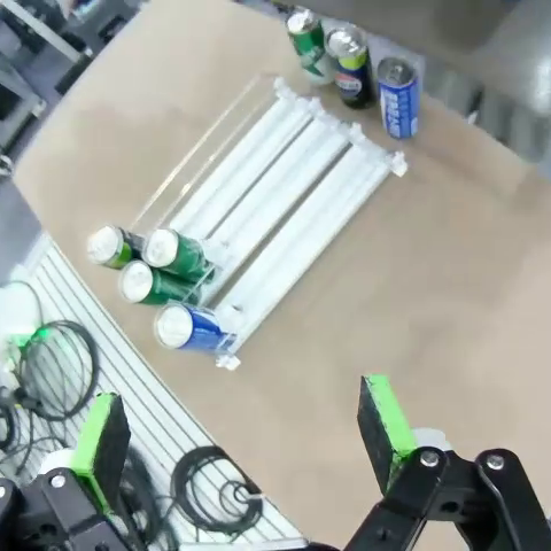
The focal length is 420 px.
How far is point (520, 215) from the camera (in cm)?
48.6
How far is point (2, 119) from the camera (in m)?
2.132
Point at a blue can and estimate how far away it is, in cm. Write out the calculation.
Pixel: (184, 327)
Edges: (193, 349), (197, 308)
Size in pixels = sqrt((197 - 193)**2 + (349 - 308)**2) = 41 px
Real size ~ 4.8 cm
Distance = focal length * real size / size in pixels = 420 * 4.8 / 41 = 49.2 cm
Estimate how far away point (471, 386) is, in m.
0.476
